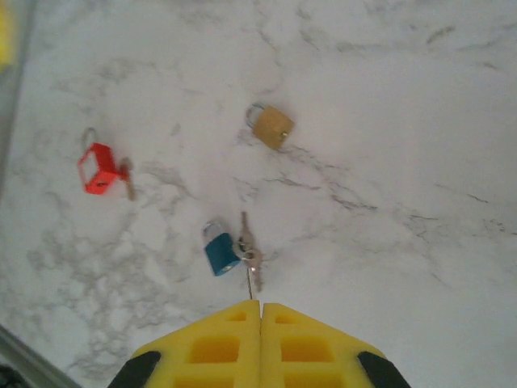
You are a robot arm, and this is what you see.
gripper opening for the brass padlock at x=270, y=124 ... 2.5 cm.
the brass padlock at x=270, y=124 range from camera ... 22.7 cm.
